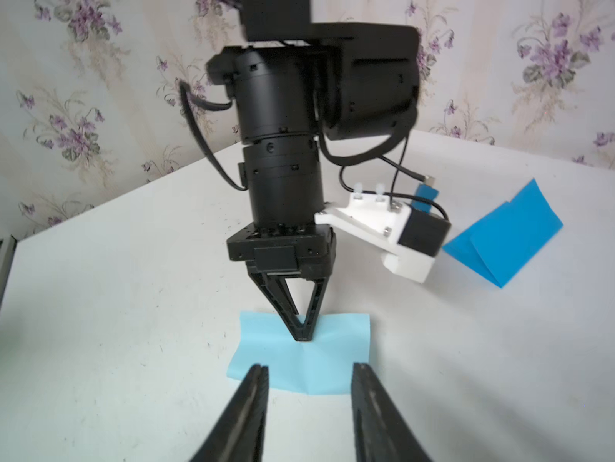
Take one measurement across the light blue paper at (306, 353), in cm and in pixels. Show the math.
Physical span ≈ 12.0 cm
Edges: (235, 352), (368, 354)
Span in pixels = √((368 − 235)² + (354 − 352)²) = 133 px
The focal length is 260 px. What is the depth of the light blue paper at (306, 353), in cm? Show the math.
Depth = focal length × physical span / span in pixels = 260 × 12.0 / 133 = 23.5 cm
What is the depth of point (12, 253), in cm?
44.4
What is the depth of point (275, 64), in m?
0.164
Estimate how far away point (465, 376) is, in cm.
19.5
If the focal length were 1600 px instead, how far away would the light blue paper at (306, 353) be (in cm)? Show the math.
Depth = focal length × physical span / span in pixels = 1600 × 12.0 / 133 = 144.4 cm
